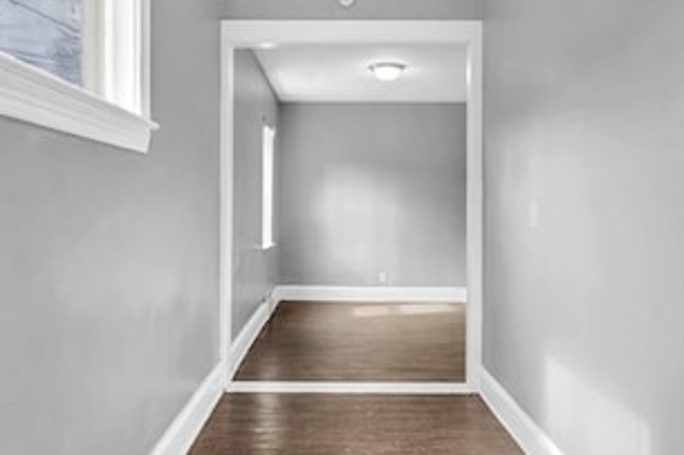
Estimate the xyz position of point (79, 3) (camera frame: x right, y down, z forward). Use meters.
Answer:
(-0.81, -0.70, 2.02)

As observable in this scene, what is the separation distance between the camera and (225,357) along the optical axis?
3.82 meters

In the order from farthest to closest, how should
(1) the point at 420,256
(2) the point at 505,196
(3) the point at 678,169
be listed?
(1) the point at 420,256, (2) the point at 505,196, (3) the point at 678,169

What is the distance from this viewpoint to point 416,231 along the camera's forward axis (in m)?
8.12

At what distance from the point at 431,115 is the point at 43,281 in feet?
22.9

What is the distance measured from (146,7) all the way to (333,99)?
18.5 ft

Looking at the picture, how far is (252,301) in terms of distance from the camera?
561 centimetres

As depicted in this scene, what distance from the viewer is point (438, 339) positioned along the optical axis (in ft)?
17.7

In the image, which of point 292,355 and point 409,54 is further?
point 409,54

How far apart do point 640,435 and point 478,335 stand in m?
2.01

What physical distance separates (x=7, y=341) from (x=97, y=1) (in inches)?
50.5

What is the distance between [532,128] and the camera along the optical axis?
2857mm

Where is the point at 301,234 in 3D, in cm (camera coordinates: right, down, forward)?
(-48, 7, 810)

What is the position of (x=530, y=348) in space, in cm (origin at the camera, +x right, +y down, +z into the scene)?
(87, 55, 290)

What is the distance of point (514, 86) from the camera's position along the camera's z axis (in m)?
3.12

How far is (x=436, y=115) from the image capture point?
26.5ft

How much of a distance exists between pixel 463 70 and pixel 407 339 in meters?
2.71

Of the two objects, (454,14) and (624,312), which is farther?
(454,14)

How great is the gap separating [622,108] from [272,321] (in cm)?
490

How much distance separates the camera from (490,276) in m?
3.69

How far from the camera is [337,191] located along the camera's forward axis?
811 cm

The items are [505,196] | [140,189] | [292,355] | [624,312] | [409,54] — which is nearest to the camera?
[624,312]

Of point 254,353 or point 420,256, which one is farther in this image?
point 420,256
